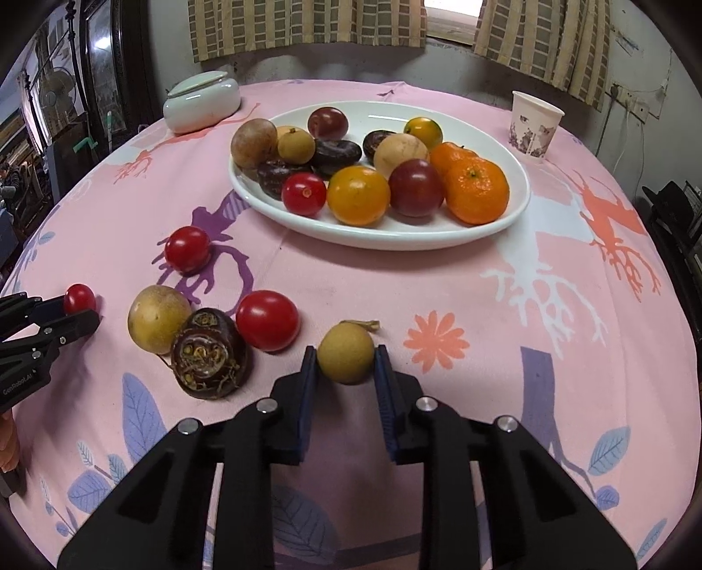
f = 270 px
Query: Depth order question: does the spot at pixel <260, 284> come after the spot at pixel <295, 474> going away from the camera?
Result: Yes
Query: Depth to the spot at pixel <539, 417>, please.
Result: About 10.1 cm
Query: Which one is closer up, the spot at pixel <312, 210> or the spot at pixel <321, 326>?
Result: The spot at pixel <321, 326>
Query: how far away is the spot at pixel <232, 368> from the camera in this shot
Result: About 10.8 cm
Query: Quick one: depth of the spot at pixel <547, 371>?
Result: About 11.5 cm
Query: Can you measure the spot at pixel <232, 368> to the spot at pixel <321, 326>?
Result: About 5.0 cm
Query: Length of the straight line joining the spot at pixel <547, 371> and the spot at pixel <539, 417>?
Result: About 2.8 cm
